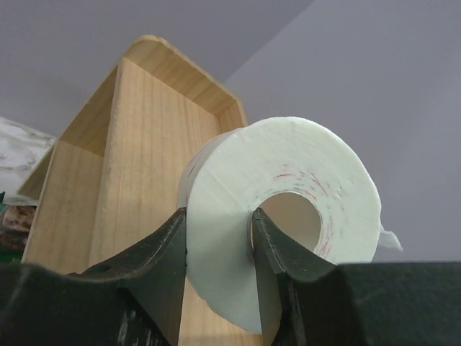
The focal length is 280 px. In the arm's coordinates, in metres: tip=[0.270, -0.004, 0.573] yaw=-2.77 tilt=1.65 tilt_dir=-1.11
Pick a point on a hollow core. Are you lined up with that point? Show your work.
Hollow core: at (288, 208)
Going straight down, the gripper lands at: (220, 211)
Offset right in the picture ≈ 0.023 m
Offset up in the picture ≈ 0.001 m
Picture right, in the arm's axes = (cos(yaw), sin(yaw)) = (cos(-2.77), sin(-2.77)) = (-0.932, -0.363)
Picture up, in the arm's axes = (-sin(yaw), cos(yaw)) = (0.363, -0.932)
Move = offset right * picture right + offset up * picture up = 0.023 * (-0.932, -0.363) + 0.001 * (0.363, -0.932) = (-0.021, -0.009) m
Target = tip + move = (0.270, -0.004) + (-0.021, -0.009) = (0.249, -0.013) m
Length of the move = sqrt((-0.021)^2 + (-0.009)^2) = 0.023 m
Lined up (within 0.02 m)? 0.023 >= 0.02, so no
